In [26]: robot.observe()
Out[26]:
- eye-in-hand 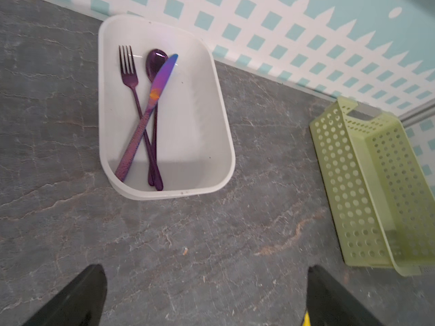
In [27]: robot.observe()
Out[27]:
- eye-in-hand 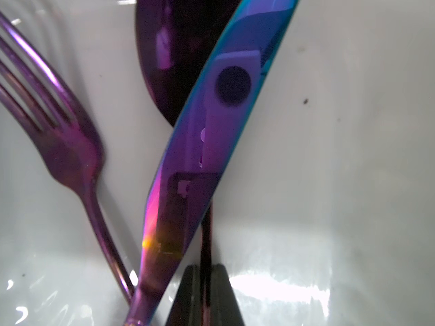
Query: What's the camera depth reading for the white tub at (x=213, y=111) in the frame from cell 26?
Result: About 340 millimetres
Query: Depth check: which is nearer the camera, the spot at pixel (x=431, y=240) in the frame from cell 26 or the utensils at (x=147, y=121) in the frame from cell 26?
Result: The utensils at (x=147, y=121) in the frame from cell 26
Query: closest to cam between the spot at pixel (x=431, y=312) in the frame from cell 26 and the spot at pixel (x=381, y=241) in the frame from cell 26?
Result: The spot at pixel (x=381, y=241) in the frame from cell 26
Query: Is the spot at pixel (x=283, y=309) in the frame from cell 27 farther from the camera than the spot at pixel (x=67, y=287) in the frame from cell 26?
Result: Yes
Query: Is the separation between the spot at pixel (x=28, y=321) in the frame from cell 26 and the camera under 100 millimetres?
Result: Yes
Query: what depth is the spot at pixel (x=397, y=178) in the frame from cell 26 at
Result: About 534 millimetres
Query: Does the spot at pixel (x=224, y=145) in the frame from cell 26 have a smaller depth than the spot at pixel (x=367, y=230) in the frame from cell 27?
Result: No
